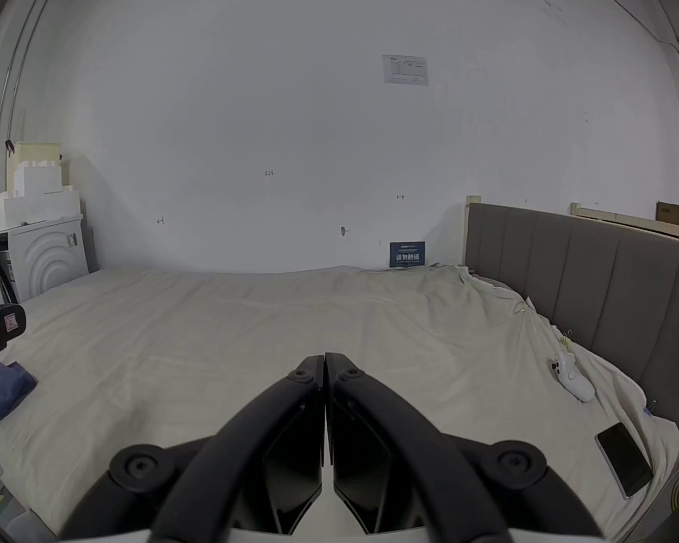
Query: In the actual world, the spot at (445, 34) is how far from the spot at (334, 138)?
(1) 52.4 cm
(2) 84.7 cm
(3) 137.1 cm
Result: (2) 84.7 cm
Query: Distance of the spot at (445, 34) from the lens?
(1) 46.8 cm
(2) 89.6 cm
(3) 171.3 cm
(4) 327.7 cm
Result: (2) 89.6 cm
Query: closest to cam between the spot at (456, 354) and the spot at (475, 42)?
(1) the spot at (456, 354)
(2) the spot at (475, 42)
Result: (1) the spot at (456, 354)
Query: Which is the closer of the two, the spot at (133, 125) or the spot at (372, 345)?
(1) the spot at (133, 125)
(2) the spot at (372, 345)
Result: (2) the spot at (372, 345)
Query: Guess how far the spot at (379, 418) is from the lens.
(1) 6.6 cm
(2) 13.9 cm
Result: (1) 6.6 cm
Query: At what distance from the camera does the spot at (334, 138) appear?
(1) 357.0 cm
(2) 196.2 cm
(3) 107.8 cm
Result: (3) 107.8 cm
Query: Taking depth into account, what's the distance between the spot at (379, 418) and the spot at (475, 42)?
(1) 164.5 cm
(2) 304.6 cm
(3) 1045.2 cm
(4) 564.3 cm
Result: (1) 164.5 cm
